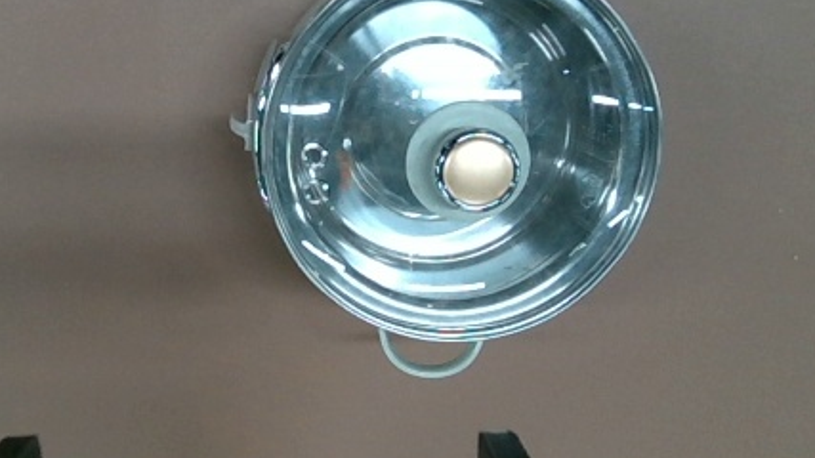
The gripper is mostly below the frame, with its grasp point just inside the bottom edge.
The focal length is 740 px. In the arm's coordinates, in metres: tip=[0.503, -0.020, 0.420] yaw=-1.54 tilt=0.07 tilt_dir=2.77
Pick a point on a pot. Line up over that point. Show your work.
Pot: at (451, 130)
Going straight down, the gripper lands at: (302, 181)
Error right in the image: about 0.083 m
Error up in the image: about 0.039 m
Image right, in the arm's axes = (cos(yaw), sin(yaw)) = (cos(-1.54), sin(-1.54)) = (0.031, -1.000)
Image up, in the arm's axes = (-sin(yaw), cos(yaw)) = (1.000, 0.031)
Move = error right * image right + error up * image up = 0.083 * (0.031, -1.000) + 0.039 * (1.000, 0.031) = (0.042, -0.082) m
Target = tip + move = (0.503, -0.020) + (0.042, -0.082) = (0.545, -0.102) m
Distance to move = sqrt(0.042^2 + (-0.082)^2) = 0.092 m
Already lined up (within 0.02 m)? 0.092 >= 0.02, so no
